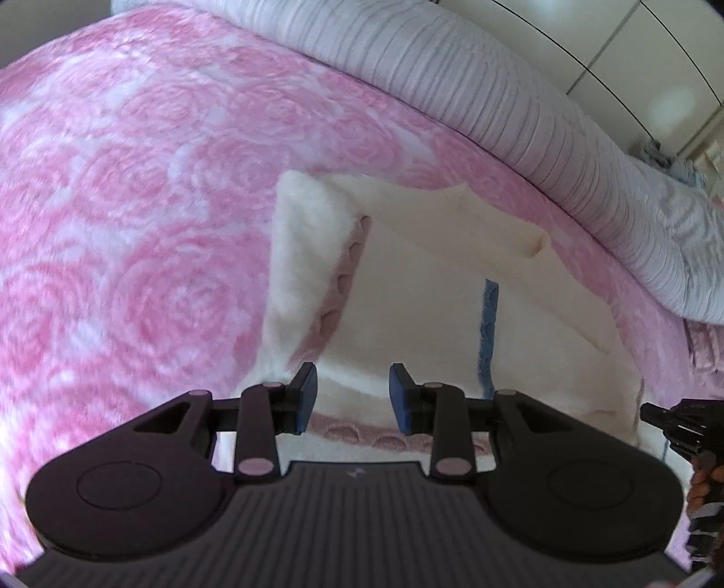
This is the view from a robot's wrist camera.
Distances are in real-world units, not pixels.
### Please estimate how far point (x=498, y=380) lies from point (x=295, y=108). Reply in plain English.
The distance of point (x=498, y=380) from point (x=295, y=108) is about 0.368 m.

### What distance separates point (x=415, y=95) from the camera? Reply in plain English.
The camera is separated from point (x=415, y=95) by 0.442 m.

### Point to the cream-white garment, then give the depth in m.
(x=407, y=317), 0.256 m

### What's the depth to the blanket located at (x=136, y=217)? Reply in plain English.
The estimated depth of the blanket located at (x=136, y=217) from the camera is 0.221 m.

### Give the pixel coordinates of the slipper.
I can't tell, because I don't see any slipper.

